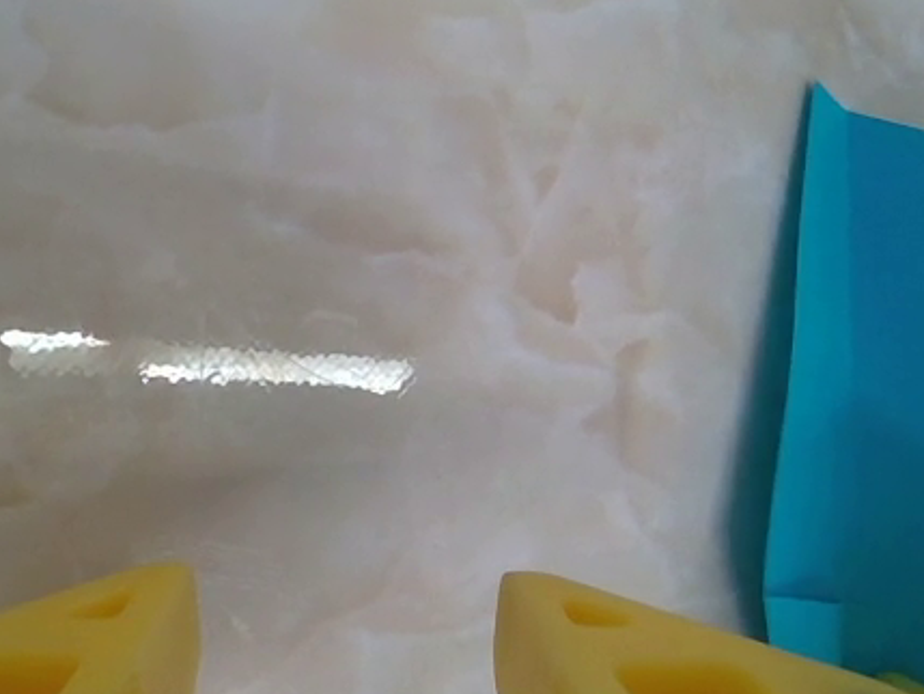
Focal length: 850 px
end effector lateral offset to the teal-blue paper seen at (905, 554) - 11.2 cm to the right.
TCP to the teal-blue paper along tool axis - 6.1 cm.
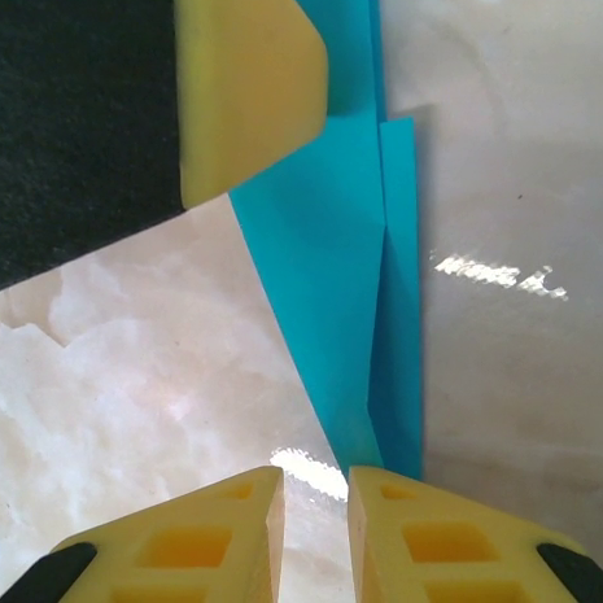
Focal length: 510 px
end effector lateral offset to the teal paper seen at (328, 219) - 0.2 cm to the right.
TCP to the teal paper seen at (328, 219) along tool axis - 2.8 cm.
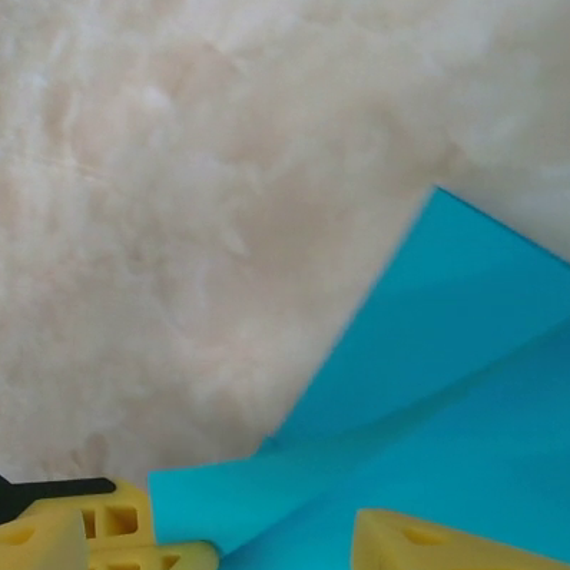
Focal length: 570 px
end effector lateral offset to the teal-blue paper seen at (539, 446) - 7.8 cm to the right.
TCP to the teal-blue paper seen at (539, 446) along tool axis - 4.1 cm.
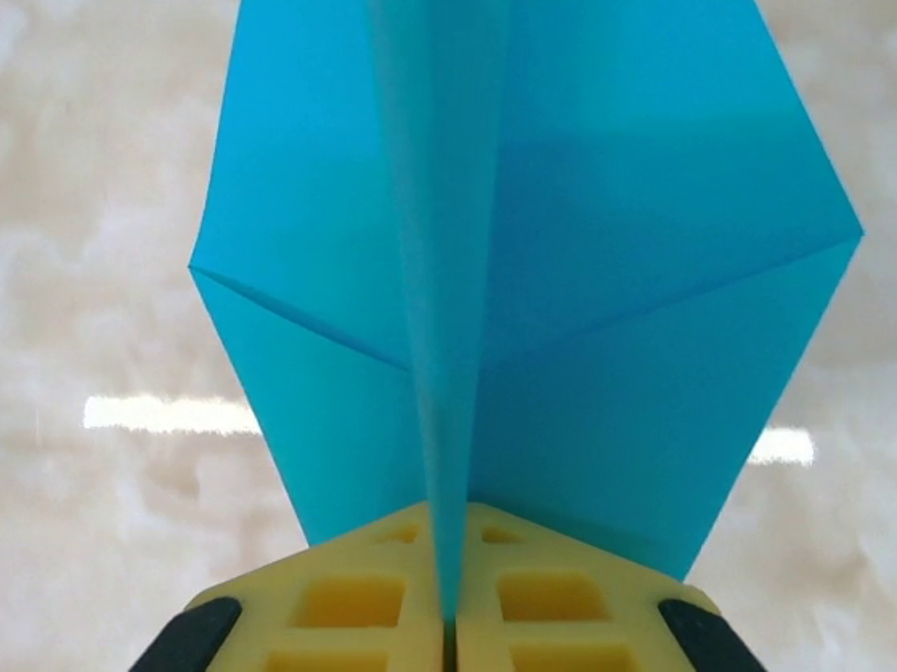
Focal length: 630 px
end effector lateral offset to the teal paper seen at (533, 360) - 1.1 cm to the right.
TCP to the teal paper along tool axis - 0.9 cm.
